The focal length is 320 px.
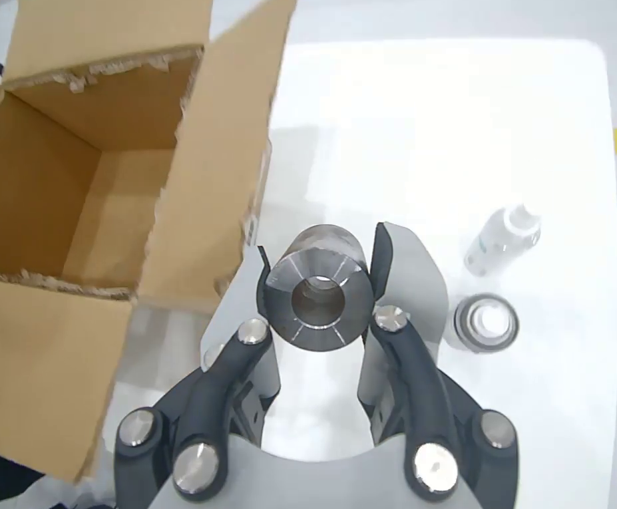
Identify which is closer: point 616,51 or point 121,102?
point 121,102

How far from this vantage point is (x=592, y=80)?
31.8 centimetres

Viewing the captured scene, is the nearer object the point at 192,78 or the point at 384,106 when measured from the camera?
the point at 192,78

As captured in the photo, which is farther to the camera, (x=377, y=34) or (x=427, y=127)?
(x=377, y=34)

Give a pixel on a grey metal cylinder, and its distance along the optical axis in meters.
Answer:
[320, 299], 0.105 meters

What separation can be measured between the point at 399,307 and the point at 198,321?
1.129ft

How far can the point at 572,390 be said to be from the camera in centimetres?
27.0

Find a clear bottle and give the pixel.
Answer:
[504, 239]

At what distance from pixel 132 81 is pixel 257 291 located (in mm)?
348

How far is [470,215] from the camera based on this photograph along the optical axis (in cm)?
33.0

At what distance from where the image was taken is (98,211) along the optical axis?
47.9 cm

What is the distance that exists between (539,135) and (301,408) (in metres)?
0.390

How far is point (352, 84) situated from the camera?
405mm

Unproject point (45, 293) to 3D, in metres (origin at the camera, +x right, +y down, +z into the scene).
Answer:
(-0.194, 0.029, 0.248)

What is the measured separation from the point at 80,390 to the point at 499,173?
0.413 m

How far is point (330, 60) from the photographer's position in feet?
1.385

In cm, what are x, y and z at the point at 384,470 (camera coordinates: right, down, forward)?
(1.4, 4.0, 6.1)

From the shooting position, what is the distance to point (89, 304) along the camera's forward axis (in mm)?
234

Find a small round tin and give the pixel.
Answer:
(484,323)

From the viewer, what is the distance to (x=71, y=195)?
483mm
